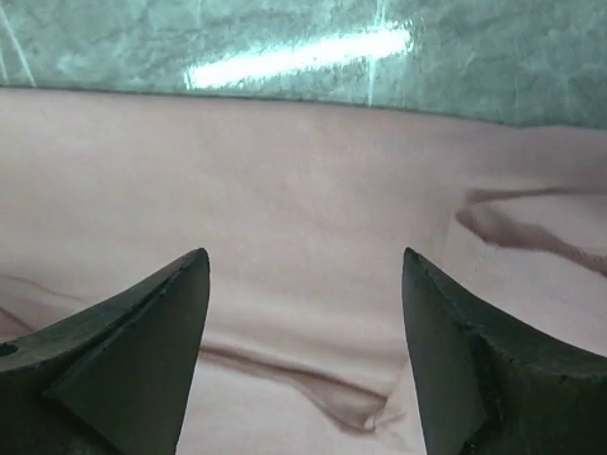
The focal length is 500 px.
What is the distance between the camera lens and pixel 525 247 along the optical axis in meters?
0.187

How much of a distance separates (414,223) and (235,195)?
0.084 m

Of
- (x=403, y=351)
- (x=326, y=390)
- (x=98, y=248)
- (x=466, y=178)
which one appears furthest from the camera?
(x=98, y=248)

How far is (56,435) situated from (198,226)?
0.185 m

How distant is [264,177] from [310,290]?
2.26 inches

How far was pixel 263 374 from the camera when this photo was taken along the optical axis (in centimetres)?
27.2

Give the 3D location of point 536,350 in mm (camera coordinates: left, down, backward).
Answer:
(-36, 19, -76)

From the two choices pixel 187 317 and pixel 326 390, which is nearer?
pixel 187 317

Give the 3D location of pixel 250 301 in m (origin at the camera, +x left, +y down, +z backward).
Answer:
(0.026, 0.037, -0.255)

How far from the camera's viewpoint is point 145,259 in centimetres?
27.5

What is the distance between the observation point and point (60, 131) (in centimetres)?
26.3

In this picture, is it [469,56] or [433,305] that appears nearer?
[433,305]

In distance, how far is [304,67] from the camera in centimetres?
19.4

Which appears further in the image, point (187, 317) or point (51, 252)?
point (51, 252)

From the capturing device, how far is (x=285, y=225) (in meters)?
0.228

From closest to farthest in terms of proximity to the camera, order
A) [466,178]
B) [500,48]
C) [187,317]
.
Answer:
[187,317] < [500,48] < [466,178]

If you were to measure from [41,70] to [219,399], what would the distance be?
20.2 centimetres

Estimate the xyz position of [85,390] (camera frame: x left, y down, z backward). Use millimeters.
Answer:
(32, 24, -75)

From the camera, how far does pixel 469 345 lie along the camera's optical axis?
80mm

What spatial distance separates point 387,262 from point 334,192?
1.48 inches

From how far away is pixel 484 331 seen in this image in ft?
0.280

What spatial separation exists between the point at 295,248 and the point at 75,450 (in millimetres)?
162

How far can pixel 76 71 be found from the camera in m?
0.242
